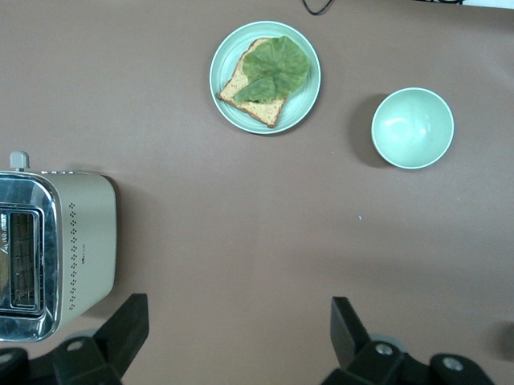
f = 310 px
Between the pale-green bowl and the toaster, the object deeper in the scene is the pale-green bowl.
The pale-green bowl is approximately 13.5 centimeters in width.
